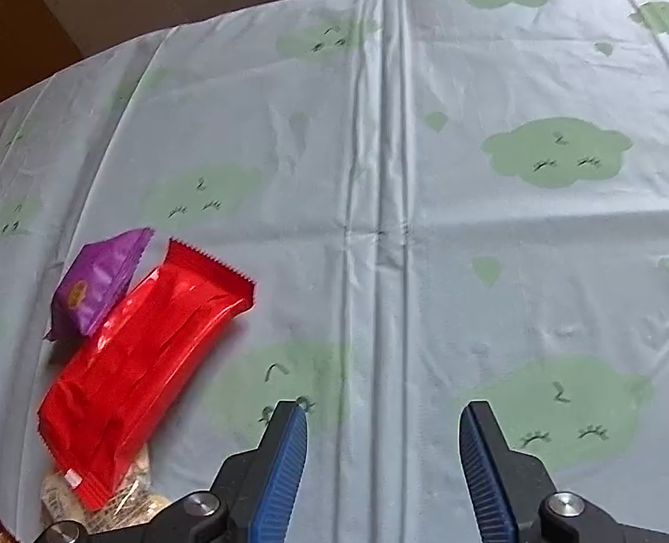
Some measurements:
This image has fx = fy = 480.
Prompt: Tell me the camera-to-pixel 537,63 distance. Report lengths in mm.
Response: around 229 millimetres

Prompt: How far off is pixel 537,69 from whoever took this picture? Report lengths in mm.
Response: around 227 millimetres

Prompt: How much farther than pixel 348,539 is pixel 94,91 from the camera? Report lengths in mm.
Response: around 201 millimetres

